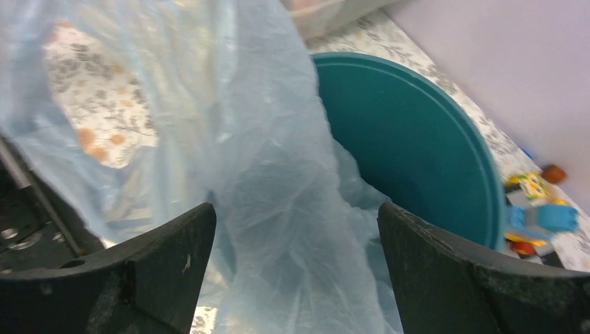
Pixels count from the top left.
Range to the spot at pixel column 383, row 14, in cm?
approximately 66.5 cm
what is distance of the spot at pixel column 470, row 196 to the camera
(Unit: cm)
approximately 27.2 cm
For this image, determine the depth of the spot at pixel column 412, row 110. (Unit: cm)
approximately 30.1 cm
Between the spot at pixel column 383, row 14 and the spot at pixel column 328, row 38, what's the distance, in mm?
approximately 150 mm
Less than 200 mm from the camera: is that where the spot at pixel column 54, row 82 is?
no
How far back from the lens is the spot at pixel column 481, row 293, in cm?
approximately 6.5 cm
